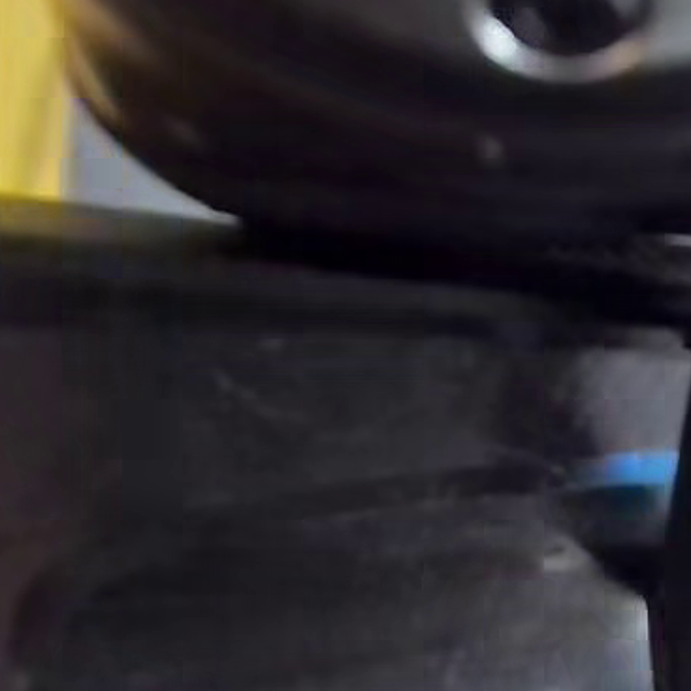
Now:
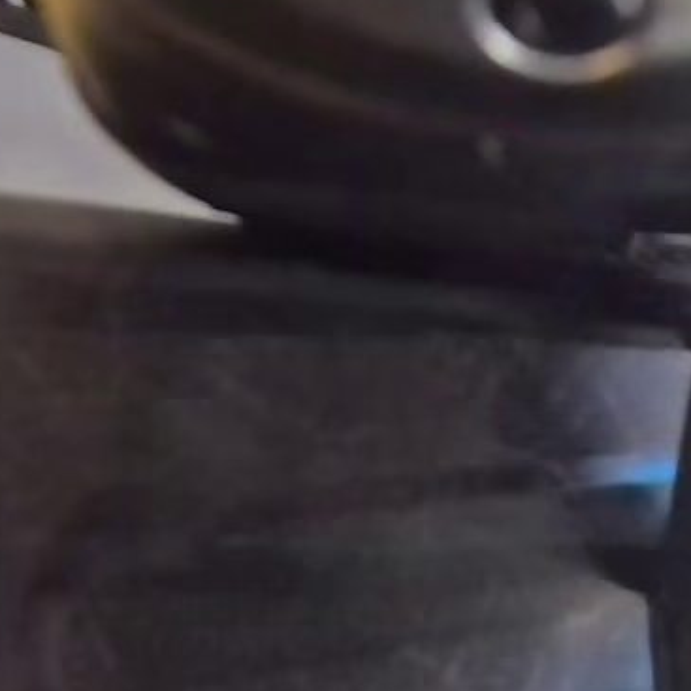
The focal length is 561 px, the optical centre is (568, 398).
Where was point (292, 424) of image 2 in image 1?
moved
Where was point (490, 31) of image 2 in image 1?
moved
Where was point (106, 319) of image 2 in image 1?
on the gripper
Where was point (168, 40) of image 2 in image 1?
on the gripper
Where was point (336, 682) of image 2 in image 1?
moved
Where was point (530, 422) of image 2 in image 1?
moved
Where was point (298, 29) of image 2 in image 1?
on the gripper
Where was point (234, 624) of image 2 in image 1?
moved
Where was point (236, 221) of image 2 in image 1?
on the gripper
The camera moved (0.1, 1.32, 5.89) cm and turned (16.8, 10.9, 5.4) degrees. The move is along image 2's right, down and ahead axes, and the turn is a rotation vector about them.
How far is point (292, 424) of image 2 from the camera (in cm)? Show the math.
In image 1: it moved, so can't triangulate
Depth by eye ≈ 7.2 cm
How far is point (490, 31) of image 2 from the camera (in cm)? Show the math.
In image 1: it moved, so can't triangulate
Depth by eye ≈ 4.5 cm
